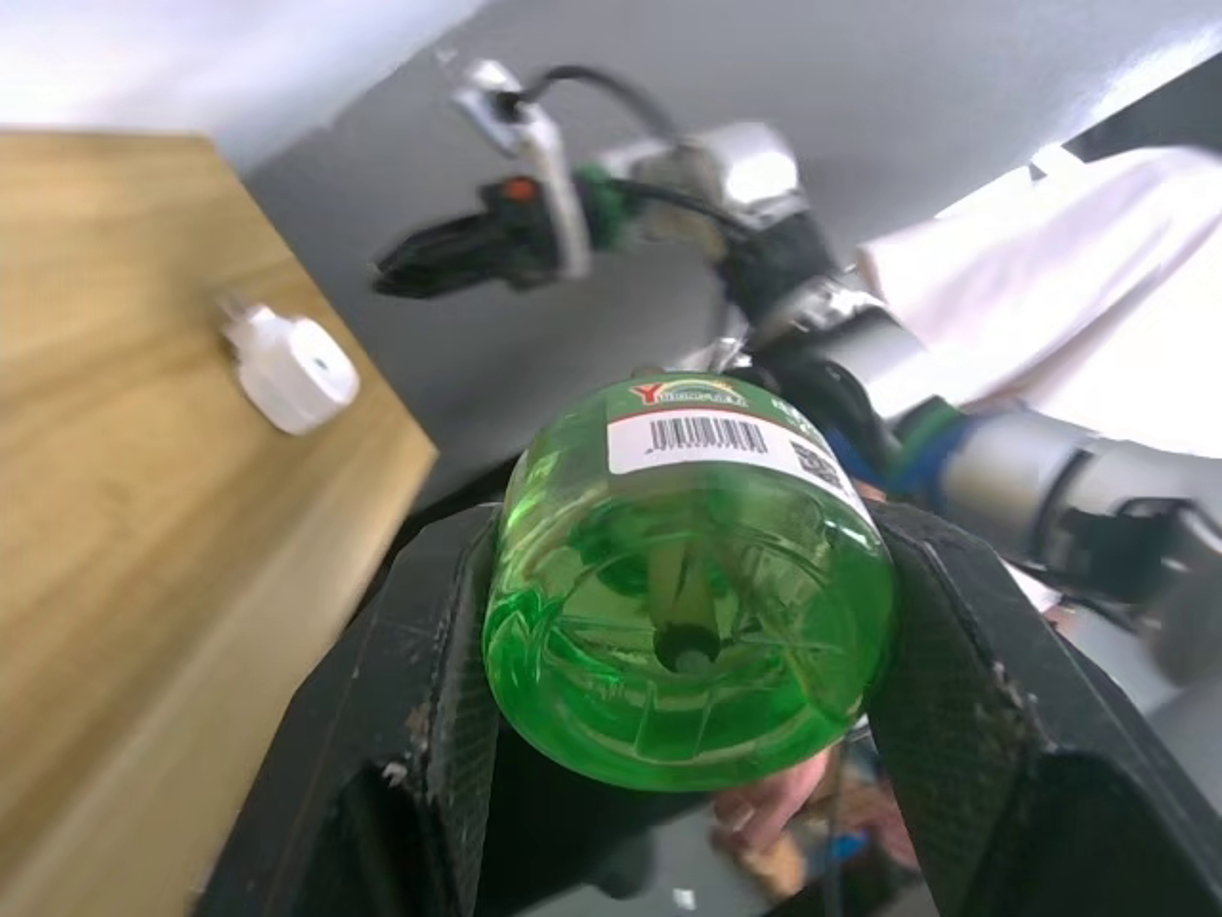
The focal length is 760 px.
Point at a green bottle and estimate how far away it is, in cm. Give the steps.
Position in the image: (690, 621)
Endpoints: (499, 552), (890, 618)
Span in the image = sqrt((890 - 499)^2 + (618 - 552)^2) = 397 px
Actual span: about 4.0 cm
Depth = focal length * actual span / span in the image = 760 * 4.0 / 397 = 7.7 cm
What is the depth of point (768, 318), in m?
0.37
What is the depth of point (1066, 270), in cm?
62.9
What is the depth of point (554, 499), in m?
0.08
